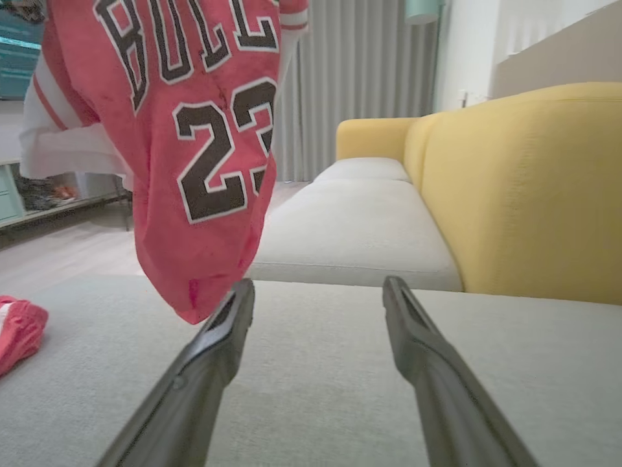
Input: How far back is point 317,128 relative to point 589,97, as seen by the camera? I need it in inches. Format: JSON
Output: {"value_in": 114.0}
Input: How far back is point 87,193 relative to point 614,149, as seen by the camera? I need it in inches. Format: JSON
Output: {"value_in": 72.0}
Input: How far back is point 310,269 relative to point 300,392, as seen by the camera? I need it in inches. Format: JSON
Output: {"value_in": 14.3}
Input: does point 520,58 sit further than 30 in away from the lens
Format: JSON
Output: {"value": true}
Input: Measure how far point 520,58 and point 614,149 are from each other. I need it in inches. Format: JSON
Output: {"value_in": 40.3}
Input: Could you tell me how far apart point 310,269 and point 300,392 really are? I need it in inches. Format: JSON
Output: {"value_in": 14.5}
